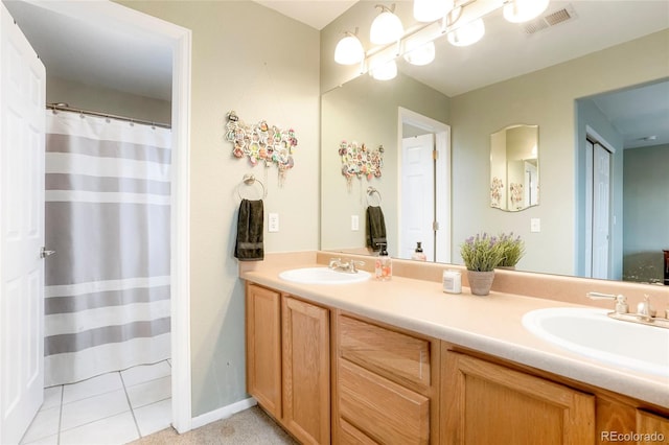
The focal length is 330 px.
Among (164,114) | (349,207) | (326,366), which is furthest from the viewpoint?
(164,114)

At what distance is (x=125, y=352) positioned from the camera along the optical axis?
2504 millimetres

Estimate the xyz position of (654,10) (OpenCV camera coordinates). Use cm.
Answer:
(101, -67, 104)

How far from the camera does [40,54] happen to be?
2.37 metres

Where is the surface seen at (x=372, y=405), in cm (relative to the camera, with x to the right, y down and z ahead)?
(13, 64, 115)

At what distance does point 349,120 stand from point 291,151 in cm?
44

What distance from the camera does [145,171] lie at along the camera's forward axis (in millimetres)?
2607

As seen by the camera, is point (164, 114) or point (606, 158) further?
point (164, 114)

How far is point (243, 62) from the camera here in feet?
6.37

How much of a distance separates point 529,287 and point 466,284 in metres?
0.25

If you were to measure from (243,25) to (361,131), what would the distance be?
36.7 inches

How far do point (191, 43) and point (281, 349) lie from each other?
1.66 meters

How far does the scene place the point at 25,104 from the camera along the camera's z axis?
1666 millimetres

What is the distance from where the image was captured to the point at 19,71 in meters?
1.59

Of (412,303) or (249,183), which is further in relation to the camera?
(249,183)

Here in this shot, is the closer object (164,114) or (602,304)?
(602,304)

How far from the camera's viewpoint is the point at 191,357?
1.77 m

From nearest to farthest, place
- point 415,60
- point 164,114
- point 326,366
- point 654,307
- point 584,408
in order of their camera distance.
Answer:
point 584,408 < point 654,307 < point 326,366 < point 415,60 < point 164,114

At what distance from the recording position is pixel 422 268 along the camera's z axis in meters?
1.66

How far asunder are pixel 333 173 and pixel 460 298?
1235 millimetres

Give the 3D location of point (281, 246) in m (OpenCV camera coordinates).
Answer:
(-0.34, 0.15, 2.11)

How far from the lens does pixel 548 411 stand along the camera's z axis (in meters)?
0.76

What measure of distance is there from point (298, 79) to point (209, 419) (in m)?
2.12
